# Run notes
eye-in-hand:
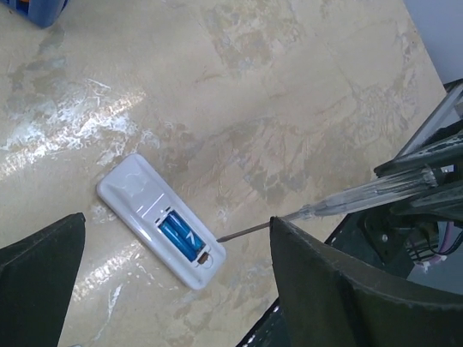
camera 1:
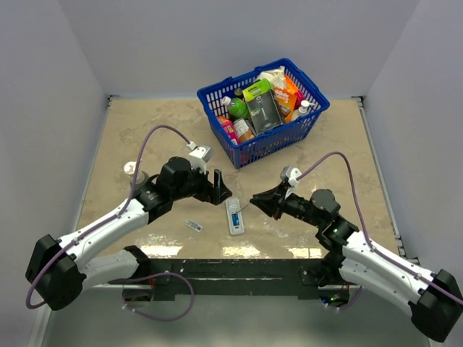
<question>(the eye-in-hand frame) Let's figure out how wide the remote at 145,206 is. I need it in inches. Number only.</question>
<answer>1.9</answer>
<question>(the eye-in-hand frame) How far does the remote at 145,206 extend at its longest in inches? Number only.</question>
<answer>5.1</answer>
